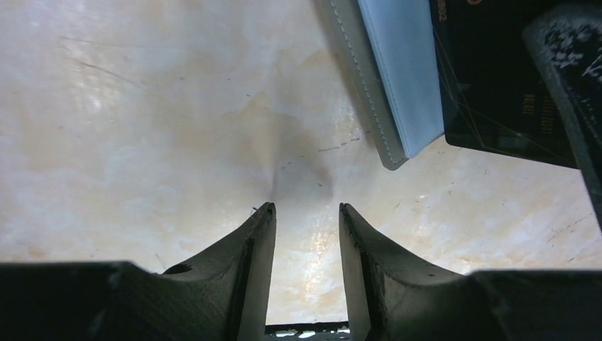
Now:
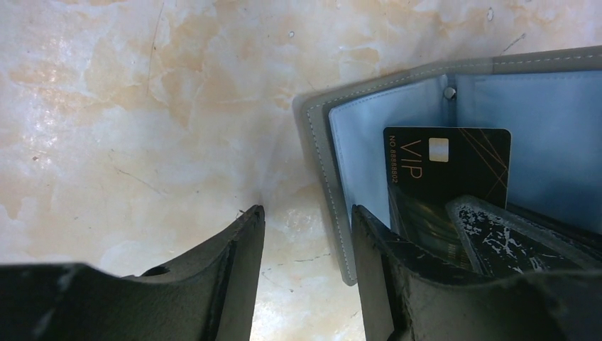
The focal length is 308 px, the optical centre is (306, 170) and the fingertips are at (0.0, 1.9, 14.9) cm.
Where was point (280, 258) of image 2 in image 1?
[299, 149]
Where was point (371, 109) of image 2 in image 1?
out of view
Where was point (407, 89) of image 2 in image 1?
out of view
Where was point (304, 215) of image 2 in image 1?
[318, 92]
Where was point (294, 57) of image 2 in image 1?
out of view
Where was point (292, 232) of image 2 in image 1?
[307, 116]
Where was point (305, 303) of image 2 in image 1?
[337, 198]
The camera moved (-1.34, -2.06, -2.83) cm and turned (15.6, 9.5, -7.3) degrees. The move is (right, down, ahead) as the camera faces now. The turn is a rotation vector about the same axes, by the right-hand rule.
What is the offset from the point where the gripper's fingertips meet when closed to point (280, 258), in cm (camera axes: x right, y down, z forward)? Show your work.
In image 1: (299, 149)
Lens distortion: small
Corrected for the turn = (299, 149) rotated by (-15.6, -9.5, 7.3) degrees = (244, 230)
Disparity in x = 244 - 280 = -36 px
Pixels from centre = 244 - 306 = -62 px
Depth = (focal length * move right - pixels from centre * move ahead) / disparity = (308 * (-1.34) - (-62) * (-2.83)) / (-36) = (-412.72 - 175.46) / (-36) = -588.18 / (-36) = 16.3 cm
Right of the camera = (x - centre x) * depth / focal length = (280 - 306) * 16.3 / 308 = -1.4 cm
Down from the camera = (y - centre y) * depth / focal length = (258 - 170) * 16.3 / 308 = 4.7 cm
Offset = (right, down, depth) - fingertips = (-1.4, 4.7, 16.3) - (0.0, 1.9, 14.9) = (-1.4, 2.8, 1.4) cm
Between the fingers? no
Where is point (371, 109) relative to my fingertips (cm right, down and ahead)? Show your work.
In image 1: out of view, so can't triangulate
Depth ≈ 14.5 cm
Right of the camera = (x - centre x) * depth / focal length = (371 - 306) * 14.5 / 308 = 3.1 cm
Down from the camera = (y - centre y) * depth / focal length = (109 - 170) * 14.5 / 308 = -2.9 cm
Offset = (right, down, depth) - fingertips = (3.1, -2.9, 14.5) - (0.0, 1.9, 14.9) = (3.1, -4.8, -0.4) cm
Between the fingers? no
